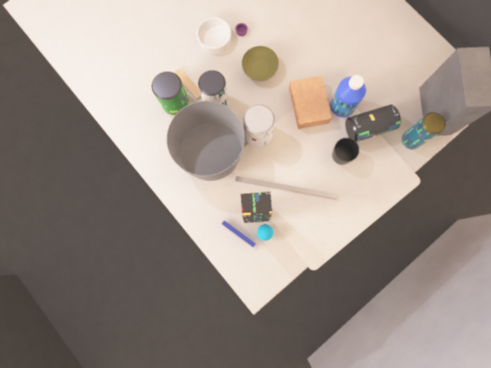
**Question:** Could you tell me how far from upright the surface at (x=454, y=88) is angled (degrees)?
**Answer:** 0

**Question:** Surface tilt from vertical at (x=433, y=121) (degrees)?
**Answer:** 90

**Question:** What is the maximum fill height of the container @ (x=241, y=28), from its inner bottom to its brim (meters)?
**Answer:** 0.011

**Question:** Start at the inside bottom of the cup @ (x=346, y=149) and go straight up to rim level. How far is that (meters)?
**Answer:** 0.053

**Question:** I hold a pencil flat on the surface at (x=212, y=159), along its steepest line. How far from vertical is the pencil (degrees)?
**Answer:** 90

